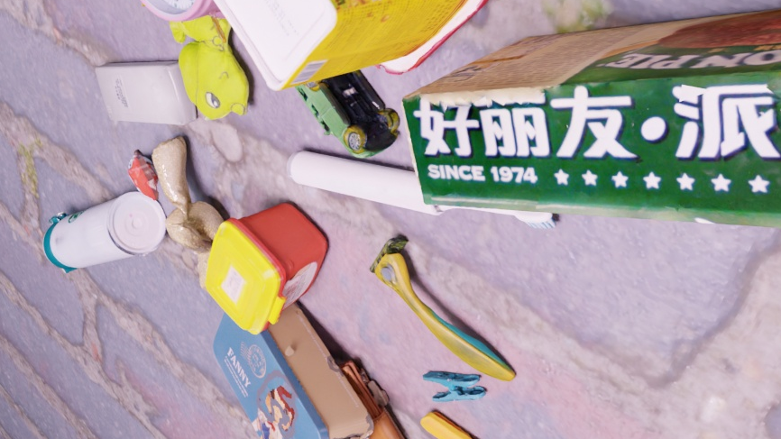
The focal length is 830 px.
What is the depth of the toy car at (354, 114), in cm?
57.3
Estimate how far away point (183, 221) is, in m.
0.738
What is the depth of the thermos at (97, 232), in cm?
94.2
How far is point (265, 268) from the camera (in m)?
0.653
